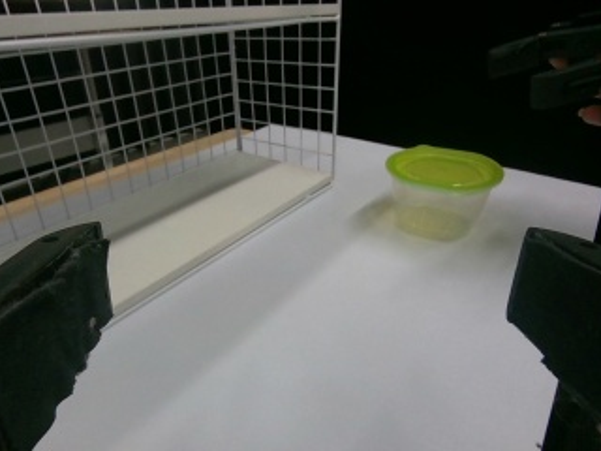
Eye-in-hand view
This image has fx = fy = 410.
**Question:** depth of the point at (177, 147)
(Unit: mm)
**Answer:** 606

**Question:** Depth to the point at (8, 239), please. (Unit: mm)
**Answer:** 377

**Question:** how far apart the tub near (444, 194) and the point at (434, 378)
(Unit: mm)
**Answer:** 159

